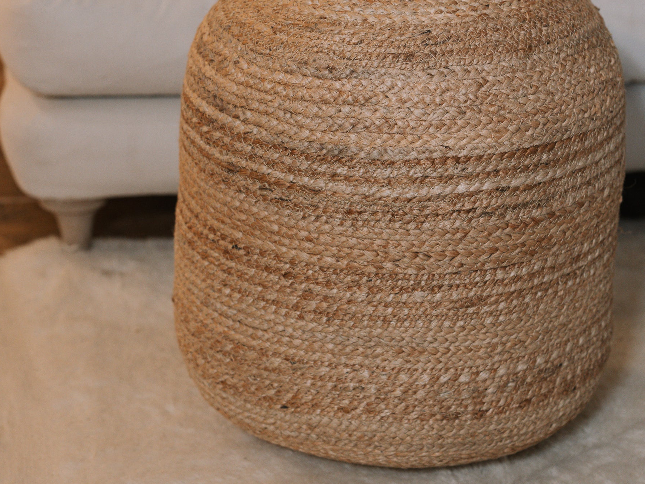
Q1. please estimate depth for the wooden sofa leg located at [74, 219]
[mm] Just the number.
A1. 1838

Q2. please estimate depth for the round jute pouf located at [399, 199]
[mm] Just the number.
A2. 1261

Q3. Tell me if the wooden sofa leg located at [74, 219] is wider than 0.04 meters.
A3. Yes.

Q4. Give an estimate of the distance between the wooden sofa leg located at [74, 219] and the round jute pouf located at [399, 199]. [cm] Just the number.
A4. 70.4

